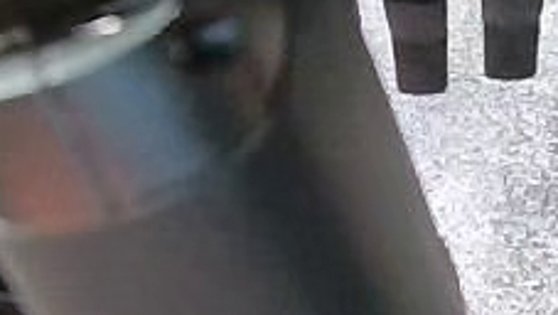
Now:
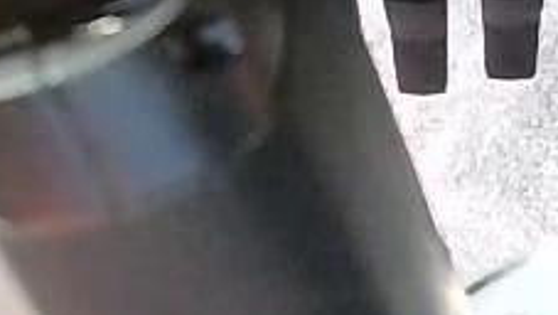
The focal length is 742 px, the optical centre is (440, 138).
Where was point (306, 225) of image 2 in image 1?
on the gripper
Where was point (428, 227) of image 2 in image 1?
on the gripper
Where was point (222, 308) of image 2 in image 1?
on the gripper
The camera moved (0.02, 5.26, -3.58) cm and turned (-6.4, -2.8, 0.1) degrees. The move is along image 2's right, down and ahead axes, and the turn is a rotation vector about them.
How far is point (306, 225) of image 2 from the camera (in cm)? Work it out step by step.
In image 1: it moves with the camera, so can't triangulate
Depth ≈ 6.3 cm
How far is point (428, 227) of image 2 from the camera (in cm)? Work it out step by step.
In image 1: it moves with the camera, so can't triangulate
Depth ≈ 8.4 cm
